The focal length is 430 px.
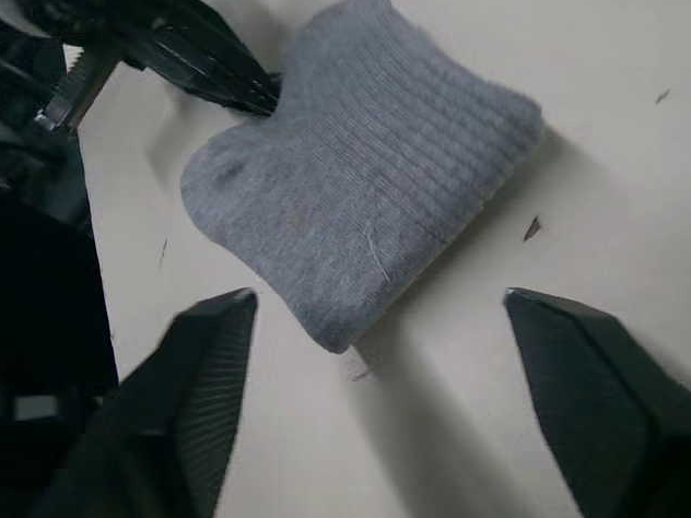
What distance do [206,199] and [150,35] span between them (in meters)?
0.068

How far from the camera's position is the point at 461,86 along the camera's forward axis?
111mm

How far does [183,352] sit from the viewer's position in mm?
69

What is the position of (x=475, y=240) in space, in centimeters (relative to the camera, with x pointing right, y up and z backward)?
(3.7, 0.5, -12.2)

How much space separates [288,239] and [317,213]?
13mm

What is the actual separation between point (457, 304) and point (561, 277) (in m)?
0.028

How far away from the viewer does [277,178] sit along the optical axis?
5.64 inches

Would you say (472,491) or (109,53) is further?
(109,53)

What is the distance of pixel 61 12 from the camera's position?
0.520 feet

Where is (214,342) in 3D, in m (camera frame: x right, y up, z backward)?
(-0.022, -0.014, -0.073)

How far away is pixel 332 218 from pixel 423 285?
3.4 centimetres

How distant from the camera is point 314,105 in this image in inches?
5.81

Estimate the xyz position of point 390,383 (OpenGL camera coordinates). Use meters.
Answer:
(0.013, -0.037, -0.126)

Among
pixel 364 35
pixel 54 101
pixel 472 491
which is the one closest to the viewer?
pixel 472 491

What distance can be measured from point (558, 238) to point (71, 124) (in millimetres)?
195

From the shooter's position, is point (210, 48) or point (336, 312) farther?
point (210, 48)

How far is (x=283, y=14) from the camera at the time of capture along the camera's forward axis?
205mm

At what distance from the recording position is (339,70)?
14.3 centimetres

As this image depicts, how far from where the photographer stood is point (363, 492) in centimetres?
12.2

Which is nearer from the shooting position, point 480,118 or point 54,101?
point 480,118

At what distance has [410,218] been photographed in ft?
0.368

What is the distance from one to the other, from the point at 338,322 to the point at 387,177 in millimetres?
42

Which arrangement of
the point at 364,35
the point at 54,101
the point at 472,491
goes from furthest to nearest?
the point at 54,101 → the point at 364,35 → the point at 472,491
